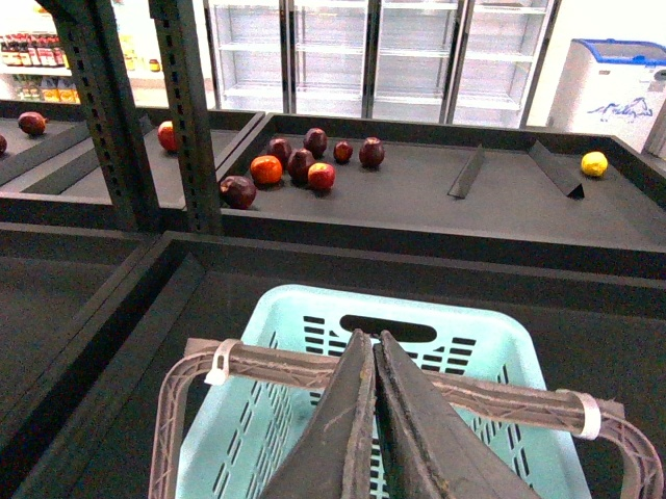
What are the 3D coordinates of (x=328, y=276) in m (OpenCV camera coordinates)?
(-0.007, 0.040, 0.764)

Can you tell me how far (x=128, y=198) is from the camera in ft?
2.518

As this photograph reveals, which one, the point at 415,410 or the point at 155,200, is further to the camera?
the point at 155,200

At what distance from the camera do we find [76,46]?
62.4 cm

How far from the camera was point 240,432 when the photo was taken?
0.366m

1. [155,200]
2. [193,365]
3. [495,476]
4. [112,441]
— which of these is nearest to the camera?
[495,476]

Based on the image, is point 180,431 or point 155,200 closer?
point 180,431

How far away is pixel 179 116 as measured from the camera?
2.167 feet

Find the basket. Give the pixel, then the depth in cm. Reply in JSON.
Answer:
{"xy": [501, 338], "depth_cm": 42.8}

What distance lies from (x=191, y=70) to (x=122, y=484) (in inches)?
22.36

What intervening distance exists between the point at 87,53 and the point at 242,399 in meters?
0.586

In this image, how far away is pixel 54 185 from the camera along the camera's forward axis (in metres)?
1.124

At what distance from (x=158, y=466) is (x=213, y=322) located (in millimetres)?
445

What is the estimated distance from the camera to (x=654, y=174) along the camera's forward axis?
1130 millimetres

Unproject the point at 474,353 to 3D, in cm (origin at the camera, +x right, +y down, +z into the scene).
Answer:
(15.4, 10.9, 45.1)

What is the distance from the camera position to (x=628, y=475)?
0.222 metres

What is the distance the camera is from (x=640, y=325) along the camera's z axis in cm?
69.7
